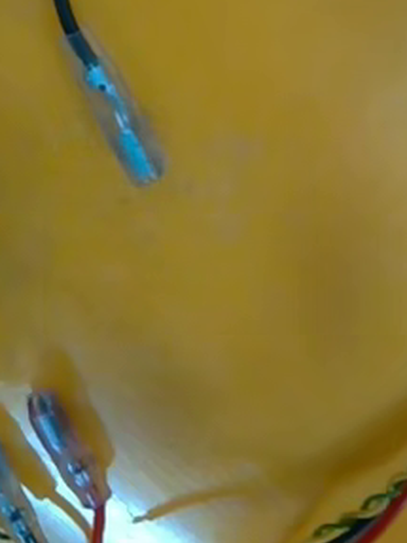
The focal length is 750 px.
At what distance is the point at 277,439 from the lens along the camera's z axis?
5.09 inches

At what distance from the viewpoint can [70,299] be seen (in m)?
0.11

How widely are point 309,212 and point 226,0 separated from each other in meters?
0.03

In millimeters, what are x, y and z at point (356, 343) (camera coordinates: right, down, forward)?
(24, 11, 121)

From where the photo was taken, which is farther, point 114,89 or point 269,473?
point 269,473

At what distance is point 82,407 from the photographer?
0.403ft

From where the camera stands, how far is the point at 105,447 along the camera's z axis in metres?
0.13

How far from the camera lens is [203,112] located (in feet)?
0.33

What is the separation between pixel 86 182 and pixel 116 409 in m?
0.04

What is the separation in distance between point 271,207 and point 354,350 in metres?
0.03

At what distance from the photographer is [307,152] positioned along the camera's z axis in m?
0.10

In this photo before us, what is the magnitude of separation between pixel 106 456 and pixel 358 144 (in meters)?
0.07

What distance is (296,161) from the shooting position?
10.5 centimetres

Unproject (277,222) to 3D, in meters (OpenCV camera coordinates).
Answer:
(0.010, -0.007, 0.109)

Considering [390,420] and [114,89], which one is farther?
[390,420]

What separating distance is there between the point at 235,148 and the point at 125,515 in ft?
0.23

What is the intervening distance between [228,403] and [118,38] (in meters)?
0.06

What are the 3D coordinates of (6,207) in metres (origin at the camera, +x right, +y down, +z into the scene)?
(-0.028, -0.009, 0.104)

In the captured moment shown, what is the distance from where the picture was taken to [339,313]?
11.8cm

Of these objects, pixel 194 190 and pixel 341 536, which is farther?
pixel 341 536

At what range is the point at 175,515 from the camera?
5.36 inches
